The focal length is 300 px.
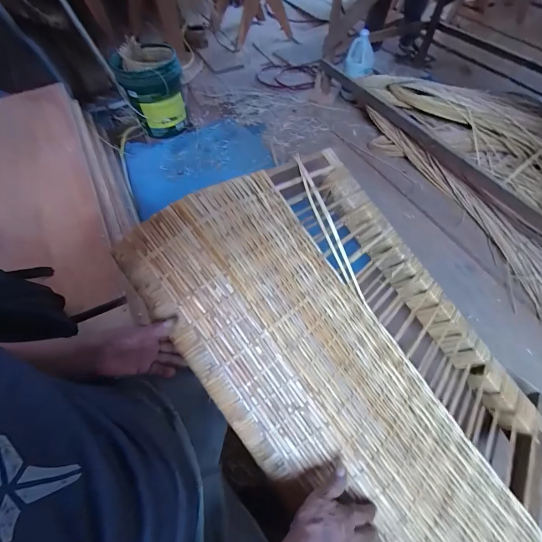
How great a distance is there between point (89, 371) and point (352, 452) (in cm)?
39.9

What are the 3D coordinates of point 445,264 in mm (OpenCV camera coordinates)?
(647, -24, 1109)

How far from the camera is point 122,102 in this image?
1.73 metres

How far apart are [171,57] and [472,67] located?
177.3 centimetres

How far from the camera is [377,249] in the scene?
75.7cm

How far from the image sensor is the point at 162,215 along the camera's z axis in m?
0.49

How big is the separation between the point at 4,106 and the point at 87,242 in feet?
2.90

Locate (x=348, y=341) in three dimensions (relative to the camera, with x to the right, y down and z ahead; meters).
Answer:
(0.137, 0.125, 0.527)

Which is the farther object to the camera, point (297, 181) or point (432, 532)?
point (297, 181)

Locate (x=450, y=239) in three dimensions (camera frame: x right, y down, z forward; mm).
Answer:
(680, -118, 1133)

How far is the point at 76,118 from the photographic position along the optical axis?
1.23 meters

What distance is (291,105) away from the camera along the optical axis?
1.74 meters

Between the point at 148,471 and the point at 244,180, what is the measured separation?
0.46 m

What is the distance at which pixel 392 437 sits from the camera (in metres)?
0.48

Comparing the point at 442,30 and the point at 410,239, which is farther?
the point at 442,30

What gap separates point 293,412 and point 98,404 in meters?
0.28

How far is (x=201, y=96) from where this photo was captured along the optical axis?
6.014 ft

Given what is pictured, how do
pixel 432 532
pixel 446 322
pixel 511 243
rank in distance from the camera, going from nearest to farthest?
pixel 432 532 < pixel 446 322 < pixel 511 243

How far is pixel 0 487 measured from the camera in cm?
18.9

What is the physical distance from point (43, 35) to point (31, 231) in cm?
120.8

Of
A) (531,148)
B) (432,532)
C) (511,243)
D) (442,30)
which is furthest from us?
(442,30)

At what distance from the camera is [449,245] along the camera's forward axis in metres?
1.13

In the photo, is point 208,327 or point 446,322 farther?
point 446,322
